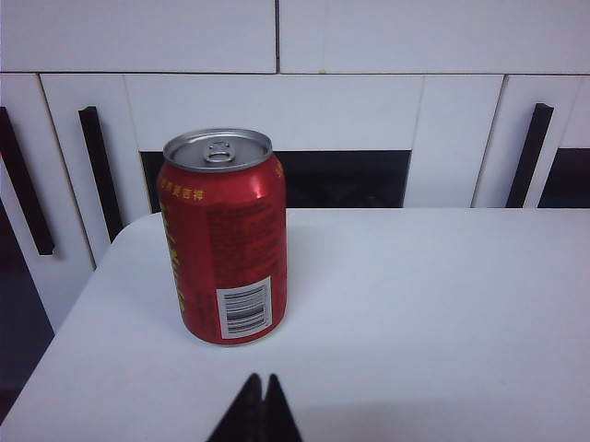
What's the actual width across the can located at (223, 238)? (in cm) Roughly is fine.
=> Maybe 6 cm.
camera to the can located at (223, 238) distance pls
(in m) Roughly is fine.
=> Looks like 0.20 m.
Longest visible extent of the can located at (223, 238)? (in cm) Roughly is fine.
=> Approximately 12 cm.
